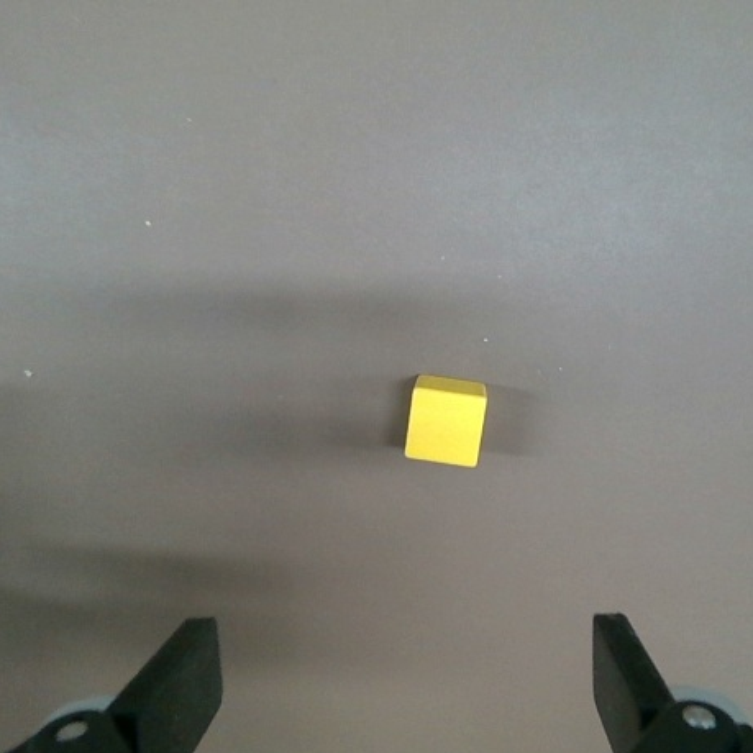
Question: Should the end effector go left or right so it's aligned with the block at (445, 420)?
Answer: Right.

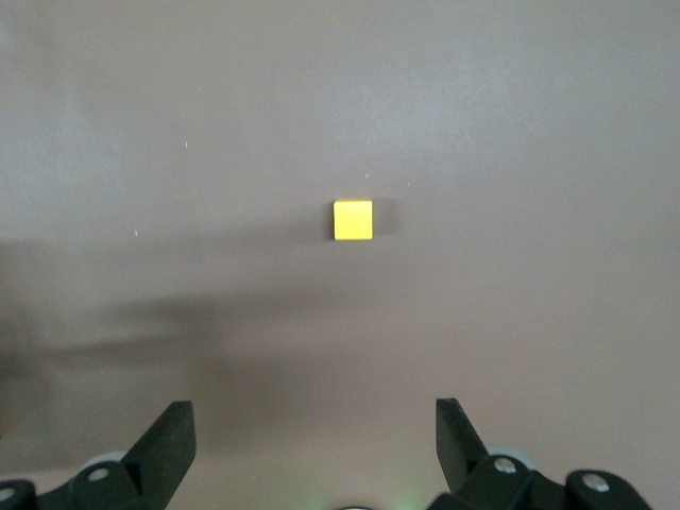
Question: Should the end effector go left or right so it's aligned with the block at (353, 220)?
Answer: Right.

